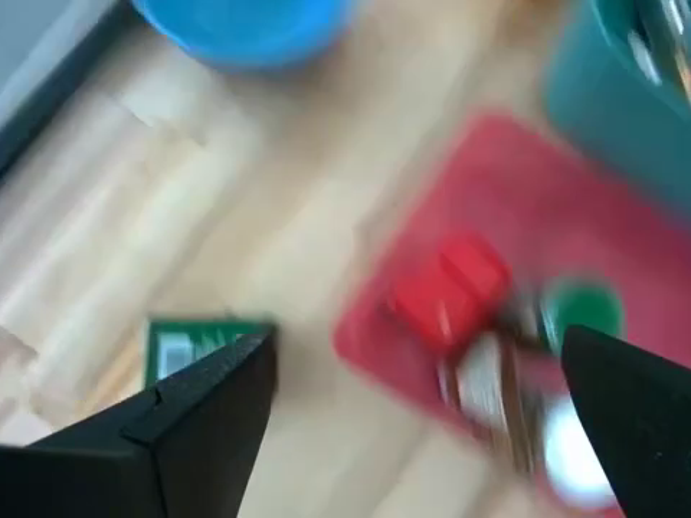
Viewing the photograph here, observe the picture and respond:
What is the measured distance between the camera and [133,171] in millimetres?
356

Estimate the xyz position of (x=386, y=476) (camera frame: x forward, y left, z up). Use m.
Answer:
(0.324, -0.029, -0.154)

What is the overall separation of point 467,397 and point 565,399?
5.5cm

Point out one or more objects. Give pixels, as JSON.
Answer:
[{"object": "pink tray", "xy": [605, 274]}]

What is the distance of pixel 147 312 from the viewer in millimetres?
343

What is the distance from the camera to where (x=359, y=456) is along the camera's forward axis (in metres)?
0.327

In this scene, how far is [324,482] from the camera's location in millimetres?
325

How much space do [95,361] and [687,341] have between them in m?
0.433

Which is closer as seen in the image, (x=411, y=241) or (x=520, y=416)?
(x=520, y=416)

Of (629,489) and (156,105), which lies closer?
(629,489)

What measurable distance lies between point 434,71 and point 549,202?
0.443 ft

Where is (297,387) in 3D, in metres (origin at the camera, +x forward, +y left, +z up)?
(0.334, 0.034, -0.092)

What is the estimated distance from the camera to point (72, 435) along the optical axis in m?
0.063

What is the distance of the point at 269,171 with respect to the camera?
35.3 centimetres

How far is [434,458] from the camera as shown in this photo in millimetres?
325

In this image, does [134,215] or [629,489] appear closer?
[629,489]

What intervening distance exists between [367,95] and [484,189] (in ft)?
0.376

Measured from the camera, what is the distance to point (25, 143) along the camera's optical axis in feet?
1.161
